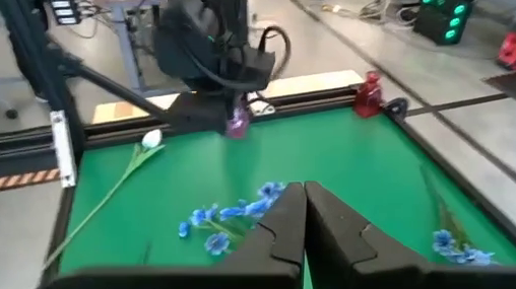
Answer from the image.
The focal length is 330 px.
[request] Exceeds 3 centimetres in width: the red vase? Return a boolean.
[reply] true
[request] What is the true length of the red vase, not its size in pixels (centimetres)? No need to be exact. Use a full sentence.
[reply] Based on the photo, the length of the red vase is estimated at 11 centimetres.
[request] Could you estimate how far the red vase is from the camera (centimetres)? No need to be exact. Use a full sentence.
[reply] The red vase has a depth from the camera of 82 centimetres.
